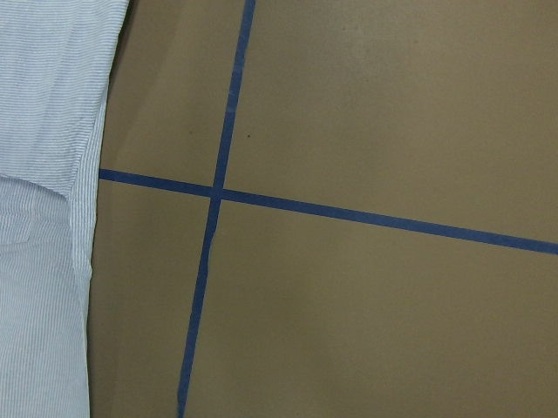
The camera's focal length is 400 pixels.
what is distance between the point at (474, 170) and the point at (455, 153)
Give it in centimetres. A rough figure will do.
2 cm
How much distance separates the camera from the point at (527, 267)?
1) 22 cm 2) 36 cm
2
69 cm — is the point at (474, 170) closer than that to the camera?
1) Yes 2) No
1
Depth to the point at (53, 214), please.
1) 38 cm 2) 23 cm
1
i need the depth for the point at (159, 75)
1) 38 cm 2) 14 cm 3) 23 cm
1
Find the distance between the point at (165, 135) and the camera.
1) 26 cm 2) 54 cm 3) 38 cm
3
Given 80 cm, is the point at (156, 391) nearer the camera than that?
1) No 2) Yes
2
At what distance from the camera does the point at (455, 153) appear?
1) 53 cm 2) 78 cm 3) 36 cm
3
